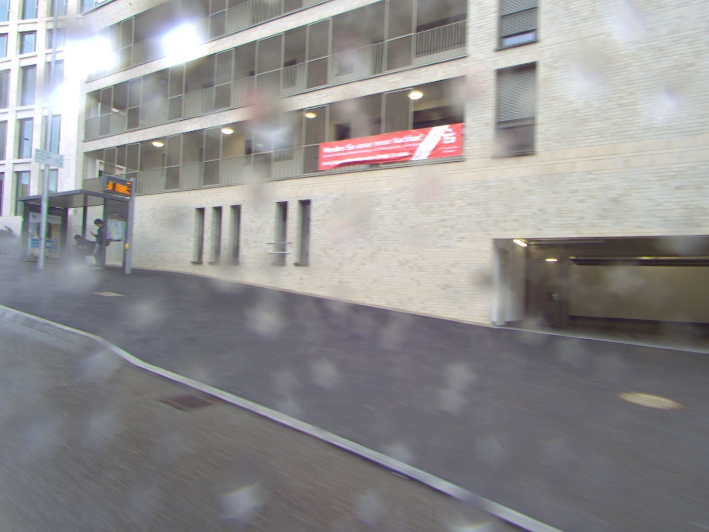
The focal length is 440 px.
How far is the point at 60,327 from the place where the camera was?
7.07 metres

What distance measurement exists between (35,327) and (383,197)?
361 inches

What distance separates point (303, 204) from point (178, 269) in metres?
6.61

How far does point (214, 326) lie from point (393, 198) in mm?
6927

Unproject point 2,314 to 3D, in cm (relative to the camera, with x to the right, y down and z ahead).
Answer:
(-625, 84, 818)

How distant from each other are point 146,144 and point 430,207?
15.3m

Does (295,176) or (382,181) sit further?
(295,176)

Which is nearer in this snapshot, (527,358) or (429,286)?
(527,358)

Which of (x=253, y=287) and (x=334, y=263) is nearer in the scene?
(x=334, y=263)

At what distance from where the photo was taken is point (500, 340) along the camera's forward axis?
9358mm

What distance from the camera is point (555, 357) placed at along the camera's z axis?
8157 mm

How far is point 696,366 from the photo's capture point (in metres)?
7.76

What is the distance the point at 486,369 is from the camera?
6946mm

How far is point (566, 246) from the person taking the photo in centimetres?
1507

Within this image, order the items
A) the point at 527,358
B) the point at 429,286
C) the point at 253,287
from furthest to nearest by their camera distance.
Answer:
the point at 253,287, the point at 429,286, the point at 527,358

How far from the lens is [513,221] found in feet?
37.4

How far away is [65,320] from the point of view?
7.63m

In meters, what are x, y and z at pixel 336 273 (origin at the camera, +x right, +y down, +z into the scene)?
(-0.58, 0.23, 14.37)

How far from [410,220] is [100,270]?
11407 mm

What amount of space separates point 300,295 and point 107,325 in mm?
7257

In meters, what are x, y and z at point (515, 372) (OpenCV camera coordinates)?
(2.59, 1.64, 6.85)

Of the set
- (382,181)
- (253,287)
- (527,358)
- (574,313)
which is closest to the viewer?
(527,358)

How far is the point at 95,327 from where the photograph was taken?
7.29 metres
